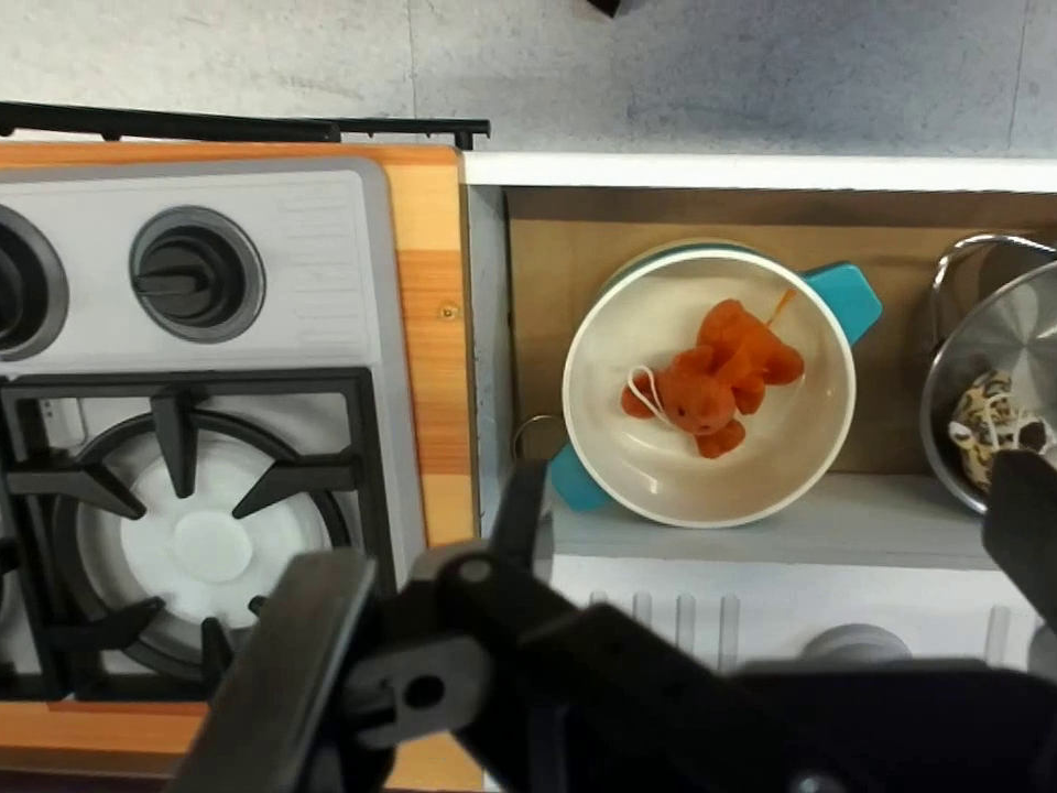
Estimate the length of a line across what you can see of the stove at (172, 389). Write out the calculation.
Actual size ~ 21.6 cm
Opposite edges: (166, 165), (181, 698)
Size in the image = sqrt((181 - 166)**2 + (698 - 165)**2) = 533 px
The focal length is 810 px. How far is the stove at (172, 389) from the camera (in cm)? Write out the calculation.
Depth = focal length * actual size / size in the image = 810 * 21.6 / 533 = 32.8 cm
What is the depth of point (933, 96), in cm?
81.3
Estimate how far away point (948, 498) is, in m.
0.389
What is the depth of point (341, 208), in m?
0.295
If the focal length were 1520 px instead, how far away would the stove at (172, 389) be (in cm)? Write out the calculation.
Depth = focal length * actual size / size in the image = 1520 * 21.6 / 533 = 61.6 cm
